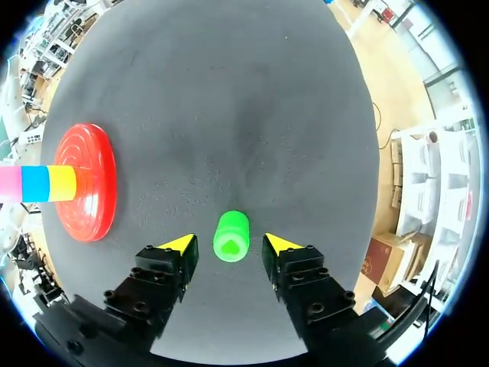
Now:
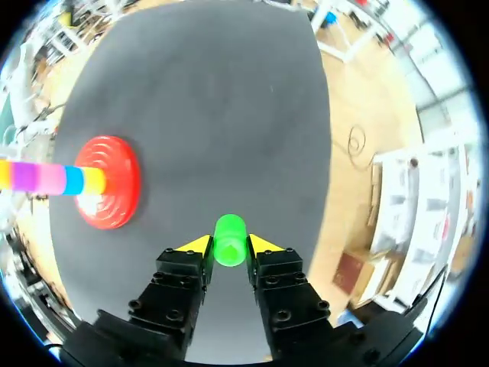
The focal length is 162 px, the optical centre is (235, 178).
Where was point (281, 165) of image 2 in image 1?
[318, 127]
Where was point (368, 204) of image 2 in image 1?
[391, 184]
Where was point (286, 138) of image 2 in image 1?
[318, 90]
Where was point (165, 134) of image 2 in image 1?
[145, 105]
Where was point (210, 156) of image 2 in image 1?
[209, 122]
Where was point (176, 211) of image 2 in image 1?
[167, 212]
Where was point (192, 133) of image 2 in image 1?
[180, 95]
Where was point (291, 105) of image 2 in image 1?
[313, 51]
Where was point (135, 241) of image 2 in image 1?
[123, 255]
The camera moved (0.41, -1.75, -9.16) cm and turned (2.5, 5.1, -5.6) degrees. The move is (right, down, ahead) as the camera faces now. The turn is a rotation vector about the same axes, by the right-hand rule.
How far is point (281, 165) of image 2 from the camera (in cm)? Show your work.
In image 1: (318, 127)
Lens distortion: too large to triangulate
Depth ≈ 24.3 cm
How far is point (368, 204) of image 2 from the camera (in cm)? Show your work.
In image 1: (391, 184)
Lens distortion: too large to triangulate
Depth ≈ 102.9 cm
